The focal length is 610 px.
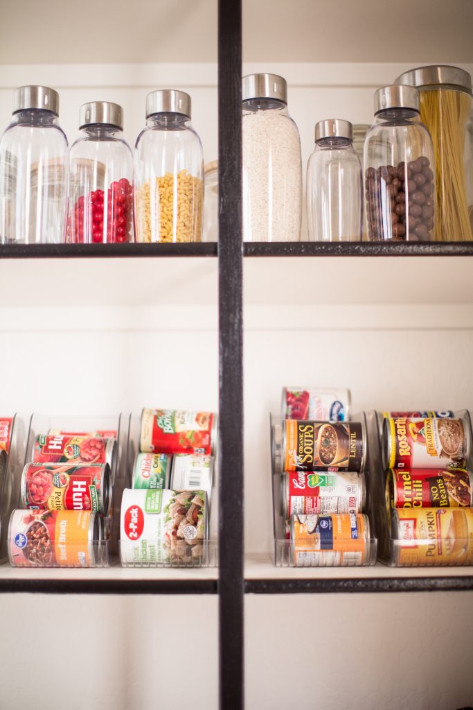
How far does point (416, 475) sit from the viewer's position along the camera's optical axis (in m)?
1.00

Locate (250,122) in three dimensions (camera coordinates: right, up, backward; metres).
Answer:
(0.02, 0.38, -1.00)

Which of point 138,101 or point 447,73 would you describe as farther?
point 138,101

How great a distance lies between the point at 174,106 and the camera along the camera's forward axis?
100 centimetres

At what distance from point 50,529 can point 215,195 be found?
62cm

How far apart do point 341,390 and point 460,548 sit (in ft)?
1.10

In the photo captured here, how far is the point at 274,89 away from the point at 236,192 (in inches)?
9.8

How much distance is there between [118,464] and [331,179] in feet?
2.05

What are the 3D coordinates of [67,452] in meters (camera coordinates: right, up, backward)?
(-0.29, -0.17, -1.05)

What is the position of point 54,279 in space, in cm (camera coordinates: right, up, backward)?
(-31, 13, -103)

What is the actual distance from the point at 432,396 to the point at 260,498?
1.35ft

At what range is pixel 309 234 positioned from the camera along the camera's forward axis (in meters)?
1.04

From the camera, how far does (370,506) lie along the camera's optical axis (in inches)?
40.7

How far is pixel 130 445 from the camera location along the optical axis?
1137mm

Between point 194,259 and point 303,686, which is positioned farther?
point 303,686

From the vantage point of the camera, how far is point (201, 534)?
3.11ft

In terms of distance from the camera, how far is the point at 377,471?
1116mm

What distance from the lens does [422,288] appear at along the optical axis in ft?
3.65

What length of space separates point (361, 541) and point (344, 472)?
120mm

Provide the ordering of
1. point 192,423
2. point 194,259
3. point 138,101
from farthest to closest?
point 138,101 → point 192,423 → point 194,259

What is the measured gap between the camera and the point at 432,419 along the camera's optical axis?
3.39ft

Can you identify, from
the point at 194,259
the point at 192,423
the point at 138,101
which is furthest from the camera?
the point at 138,101
